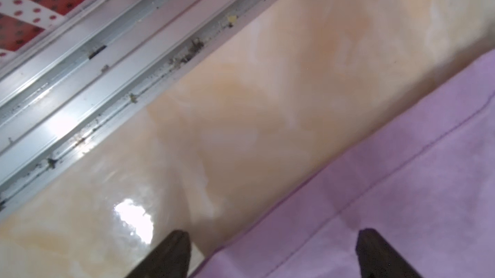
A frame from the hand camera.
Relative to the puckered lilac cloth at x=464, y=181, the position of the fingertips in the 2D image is lower.
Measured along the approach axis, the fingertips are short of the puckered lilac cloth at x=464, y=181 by 19 mm.
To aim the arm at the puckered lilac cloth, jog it 88 mm right and 14 mm up.
